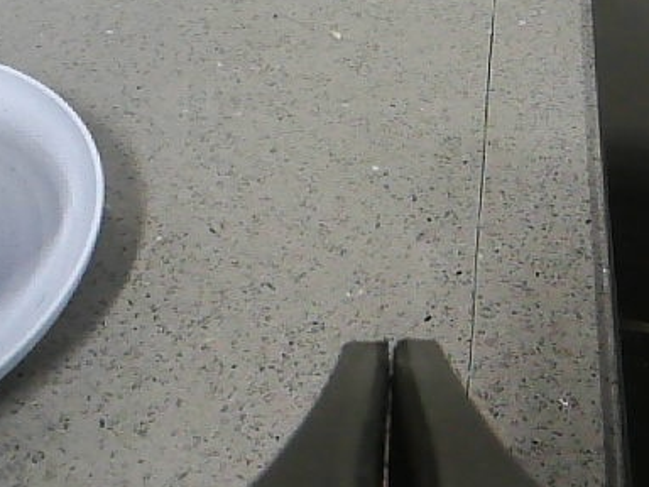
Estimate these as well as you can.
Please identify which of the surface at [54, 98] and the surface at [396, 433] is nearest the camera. The surface at [396, 433].
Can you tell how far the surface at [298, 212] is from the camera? 40.1 centimeters or so.
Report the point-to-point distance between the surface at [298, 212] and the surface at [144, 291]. About 7.9 centimeters apart.
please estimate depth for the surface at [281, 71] I'd say 46.8 centimeters.
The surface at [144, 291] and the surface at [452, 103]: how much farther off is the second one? The surface at [452, 103] sits 7.8 centimeters further back.
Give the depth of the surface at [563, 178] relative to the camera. It's 41.3 centimeters away.
